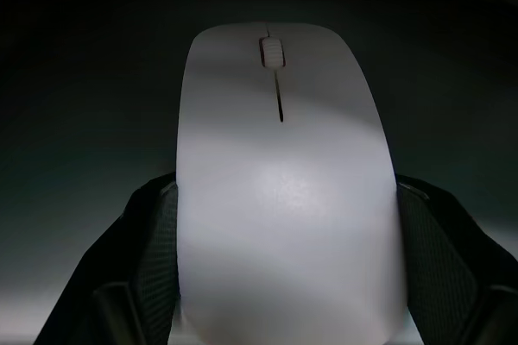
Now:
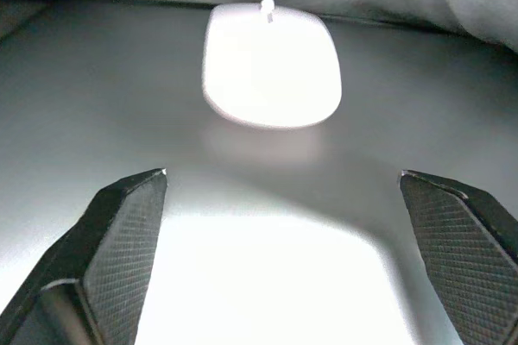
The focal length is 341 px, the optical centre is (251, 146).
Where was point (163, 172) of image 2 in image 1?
moved
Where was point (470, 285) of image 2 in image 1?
on the gripper
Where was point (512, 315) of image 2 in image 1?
on the gripper
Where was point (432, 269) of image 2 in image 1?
on the gripper
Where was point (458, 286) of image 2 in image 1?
on the gripper
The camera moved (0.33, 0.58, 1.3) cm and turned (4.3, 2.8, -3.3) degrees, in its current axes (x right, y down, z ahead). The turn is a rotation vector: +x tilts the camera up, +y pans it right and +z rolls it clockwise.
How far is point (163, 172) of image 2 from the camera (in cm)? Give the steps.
Same point in image 1: it moved, so can't triangulate
Depth by eye ≈ 8.6 cm
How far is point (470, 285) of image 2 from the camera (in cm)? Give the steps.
Same point in image 1: it moves with the camera, so can't triangulate
Depth by eye ≈ 6.7 cm
